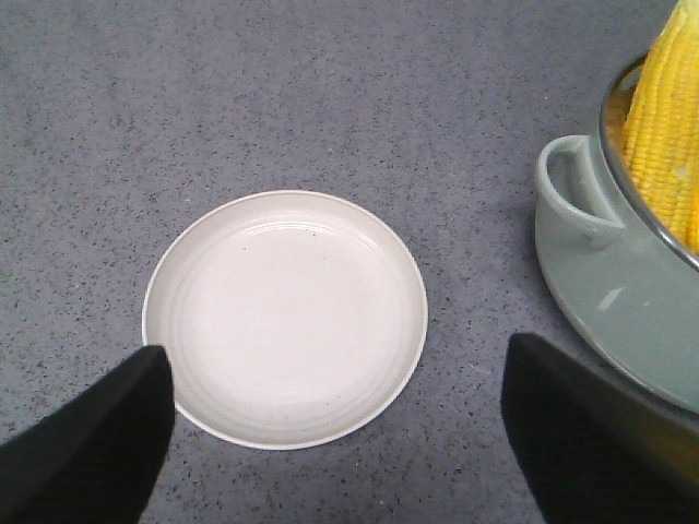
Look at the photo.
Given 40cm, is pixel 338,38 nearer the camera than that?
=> No.
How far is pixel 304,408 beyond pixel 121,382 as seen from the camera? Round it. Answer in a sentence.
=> It's 26cm deeper.
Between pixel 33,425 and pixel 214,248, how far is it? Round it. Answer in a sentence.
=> The distance is about 16cm.
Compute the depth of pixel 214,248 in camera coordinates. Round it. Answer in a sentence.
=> It's 41cm away.
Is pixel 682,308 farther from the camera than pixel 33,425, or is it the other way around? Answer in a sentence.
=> It's pixel 33,425.
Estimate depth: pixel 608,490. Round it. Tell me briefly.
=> Estimated at 8cm.
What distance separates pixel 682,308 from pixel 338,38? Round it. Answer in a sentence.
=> The distance is about 43cm.
